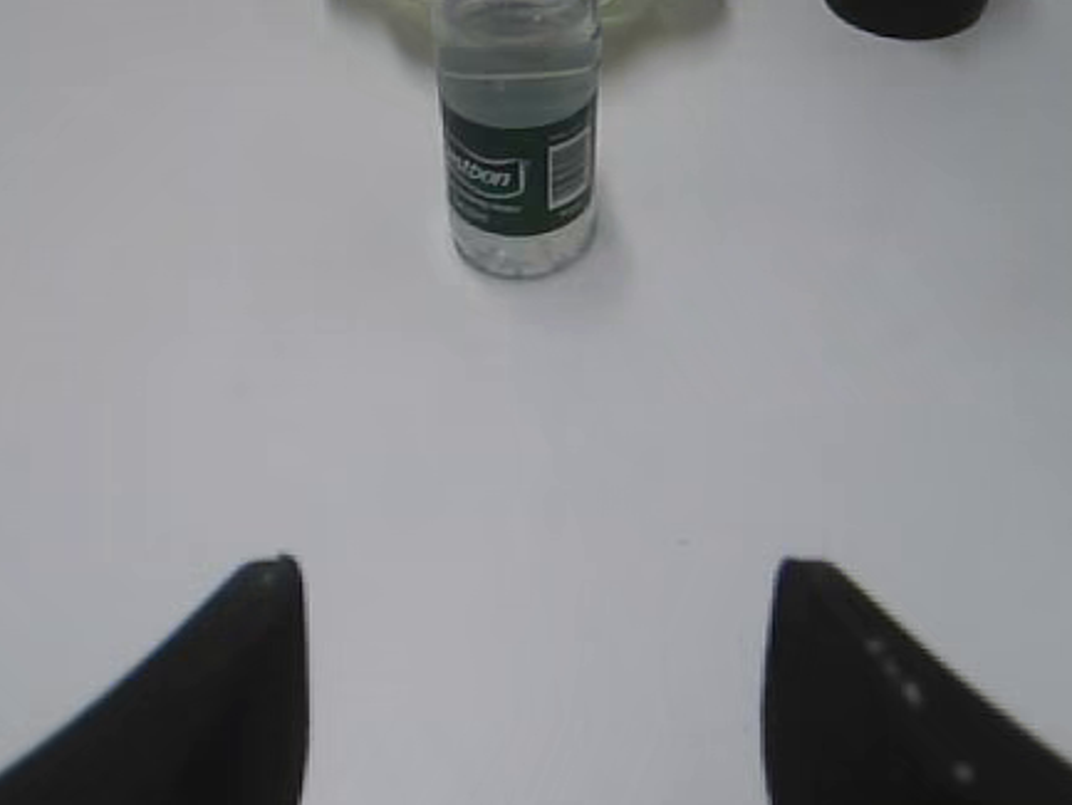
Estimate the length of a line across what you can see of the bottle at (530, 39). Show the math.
Real size ≈ 5.6 cm
Edges: (434, 39), (600, 39)
Size in pixels = 600 − 434 = 166 px
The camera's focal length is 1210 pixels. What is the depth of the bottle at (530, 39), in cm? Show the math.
Depth = focal length × real size ÷ size in pixels = 1210 × 5.6 ÷ 166 = 40.8 cm
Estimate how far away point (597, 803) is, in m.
0.344
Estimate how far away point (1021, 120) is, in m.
0.538
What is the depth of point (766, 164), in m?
0.522
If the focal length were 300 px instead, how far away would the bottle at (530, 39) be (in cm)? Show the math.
Depth = focal length × real size ÷ size in pixels = 300 × 5.6 ÷ 166 = 10.1 cm
